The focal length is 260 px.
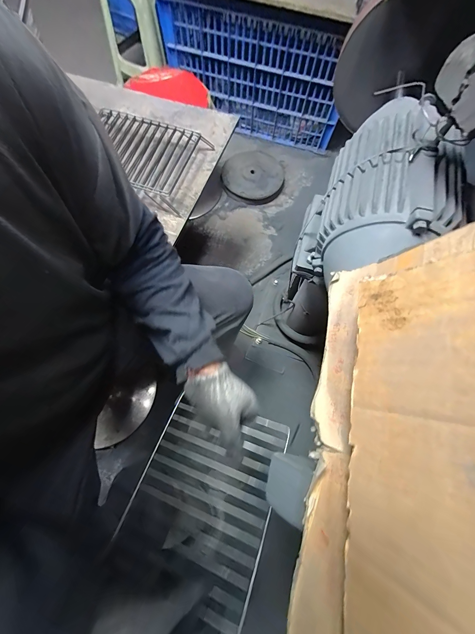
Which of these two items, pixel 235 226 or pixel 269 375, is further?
pixel 235 226

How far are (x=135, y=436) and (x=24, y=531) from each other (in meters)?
0.594

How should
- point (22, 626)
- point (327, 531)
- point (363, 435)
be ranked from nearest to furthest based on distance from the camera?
1. point (363, 435)
2. point (327, 531)
3. point (22, 626)

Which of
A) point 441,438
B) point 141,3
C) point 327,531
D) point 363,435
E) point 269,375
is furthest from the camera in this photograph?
point 141,3

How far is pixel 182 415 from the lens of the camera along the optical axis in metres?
0.421

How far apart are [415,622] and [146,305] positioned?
0.382 metres

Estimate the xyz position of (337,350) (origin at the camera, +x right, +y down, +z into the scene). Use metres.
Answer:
(0.103, 0.034, 0.270)

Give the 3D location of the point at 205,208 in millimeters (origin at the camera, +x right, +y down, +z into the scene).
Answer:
(-147, -493, 1196)

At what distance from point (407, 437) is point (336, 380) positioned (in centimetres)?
10.0

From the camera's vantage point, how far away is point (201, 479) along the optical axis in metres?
0.372

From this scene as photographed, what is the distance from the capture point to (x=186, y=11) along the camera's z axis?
98.8 cm

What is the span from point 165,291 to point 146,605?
35.3cm

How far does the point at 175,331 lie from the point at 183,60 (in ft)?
4.544

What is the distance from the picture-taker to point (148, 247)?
377mm

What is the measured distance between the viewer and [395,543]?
0.151 metres

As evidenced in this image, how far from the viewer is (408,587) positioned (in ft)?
0.463

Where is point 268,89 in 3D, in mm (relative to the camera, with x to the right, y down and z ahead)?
(133, -992, 1144)

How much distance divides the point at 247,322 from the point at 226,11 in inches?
44.98

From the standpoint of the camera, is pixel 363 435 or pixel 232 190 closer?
pixel 363 435

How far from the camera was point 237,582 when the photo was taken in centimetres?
31.0

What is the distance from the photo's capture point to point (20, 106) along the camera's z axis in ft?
0.617

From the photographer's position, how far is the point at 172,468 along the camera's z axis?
382 mm

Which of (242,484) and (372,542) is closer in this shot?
(372,542)
